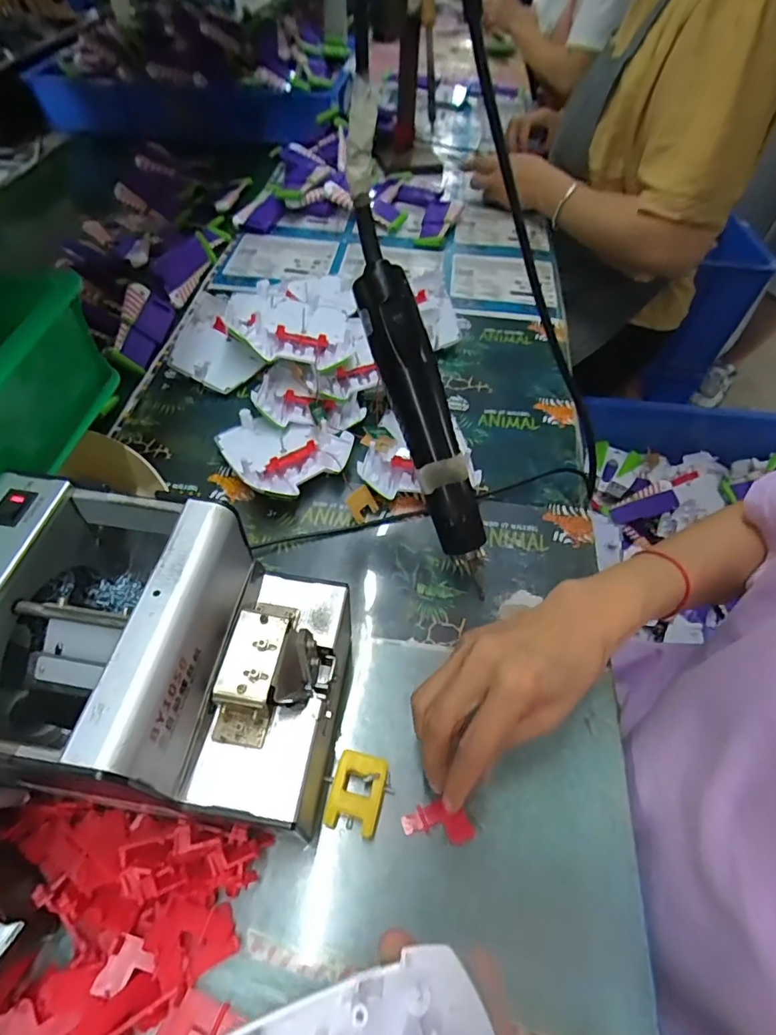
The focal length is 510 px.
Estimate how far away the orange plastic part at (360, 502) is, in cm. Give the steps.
Edge pixels: (352, 491), (369, 519)
Physical size ≈ 2.7 cm
Size in the image = √((369 − 352)² + (519 − 491)²) = 33 px
Depth = focal length × physical size ÷ size in the image = 510 × 2.7 ÷ 33 = 41.7 cm
